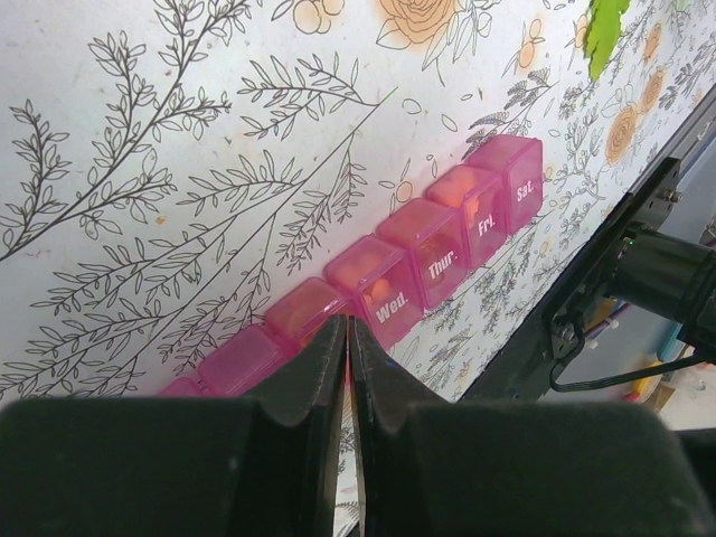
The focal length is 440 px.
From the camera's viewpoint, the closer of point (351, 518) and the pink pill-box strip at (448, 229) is the pink pill-box strip at (448, 229).
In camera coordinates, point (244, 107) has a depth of 125 millimetres.
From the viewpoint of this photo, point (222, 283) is 143 millimetres away.
